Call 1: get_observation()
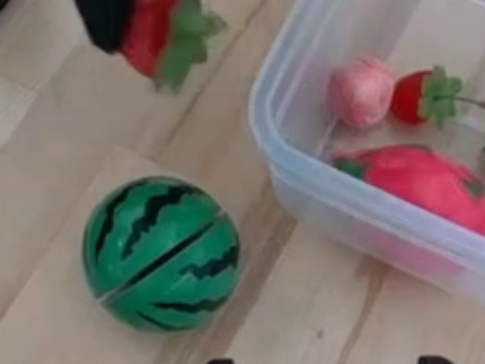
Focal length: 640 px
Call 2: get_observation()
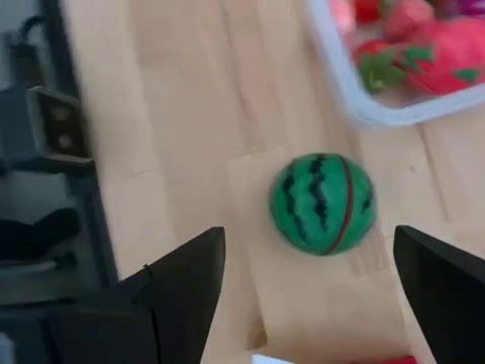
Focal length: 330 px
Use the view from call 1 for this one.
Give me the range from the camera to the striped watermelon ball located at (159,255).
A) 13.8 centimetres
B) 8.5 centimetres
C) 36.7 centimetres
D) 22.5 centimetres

D)

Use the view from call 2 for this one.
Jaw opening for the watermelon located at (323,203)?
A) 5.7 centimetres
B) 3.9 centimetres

A)

